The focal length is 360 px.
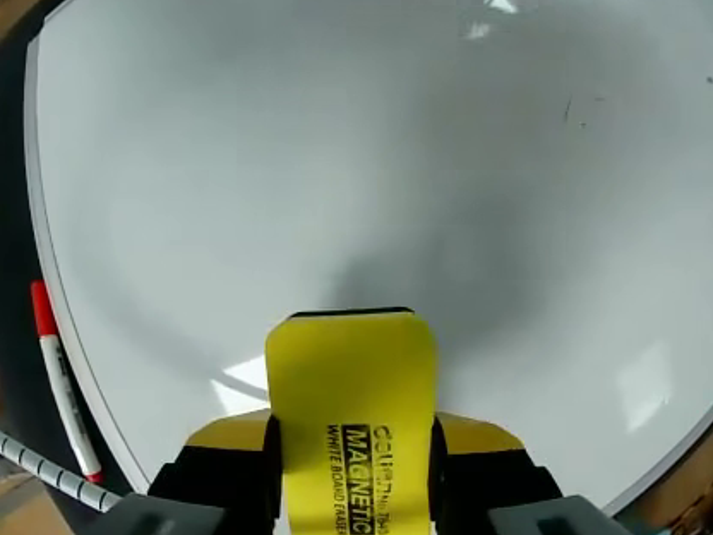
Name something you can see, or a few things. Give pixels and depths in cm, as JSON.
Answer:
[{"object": "yellow block eraser", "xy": [350, 426], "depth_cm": 9.4}, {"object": "whiteboard", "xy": [311, 100], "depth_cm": 17.8}]

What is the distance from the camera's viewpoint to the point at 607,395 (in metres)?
0.169

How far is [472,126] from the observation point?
0.578ft

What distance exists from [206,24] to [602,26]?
284 millimetres

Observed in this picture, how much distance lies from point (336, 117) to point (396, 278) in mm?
89

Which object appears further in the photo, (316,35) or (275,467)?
(316,35)

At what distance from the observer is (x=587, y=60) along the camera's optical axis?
17.7 centimetres

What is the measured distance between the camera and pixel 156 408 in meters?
0.173

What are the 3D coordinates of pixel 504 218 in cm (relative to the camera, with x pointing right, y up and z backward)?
(7.6, 2.5, -17.4)

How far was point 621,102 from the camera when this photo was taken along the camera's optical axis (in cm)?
17.5

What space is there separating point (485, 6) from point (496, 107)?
0.081 metres

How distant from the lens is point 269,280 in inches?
6.88

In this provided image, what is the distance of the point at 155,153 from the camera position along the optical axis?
17.9 centimetres

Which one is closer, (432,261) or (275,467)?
(275,467)

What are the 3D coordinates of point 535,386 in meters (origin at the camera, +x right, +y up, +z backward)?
(0.096, -0.065, -0.170)

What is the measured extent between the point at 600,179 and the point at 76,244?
324mm

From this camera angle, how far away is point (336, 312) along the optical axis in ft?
0.344
